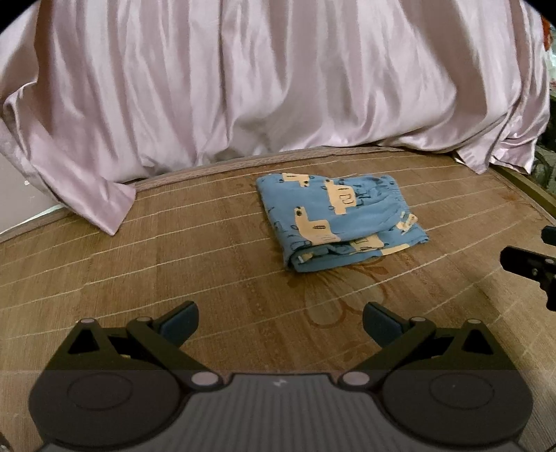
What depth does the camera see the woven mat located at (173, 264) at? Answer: About 29.4cm.
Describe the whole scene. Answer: A folded blue cloth with tan patches lies on a brown woven mat with pale lines. Shiny pale pink fabric is draped behind it, and two black gripper fingers reach in from the bottom of the view.
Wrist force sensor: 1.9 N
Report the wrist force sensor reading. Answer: 1.9 N
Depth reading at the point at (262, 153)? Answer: About 53.7cm.
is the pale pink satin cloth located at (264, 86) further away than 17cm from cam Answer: Yes.
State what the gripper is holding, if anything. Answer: Nothing
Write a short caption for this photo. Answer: Folded patterned cloth on a brown mat
